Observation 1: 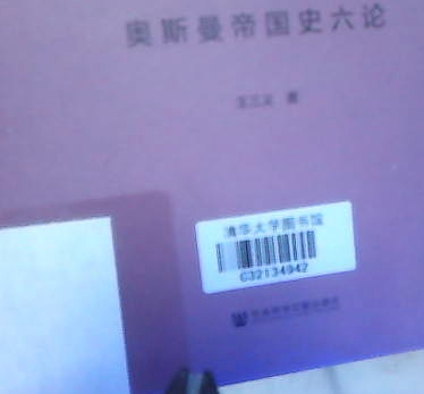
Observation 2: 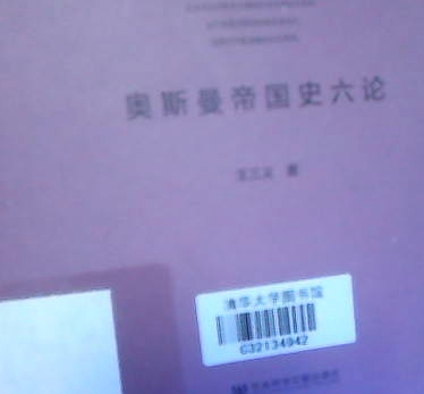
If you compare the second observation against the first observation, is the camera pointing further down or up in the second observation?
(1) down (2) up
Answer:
(2)
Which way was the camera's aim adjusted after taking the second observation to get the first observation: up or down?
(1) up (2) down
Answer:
(2)
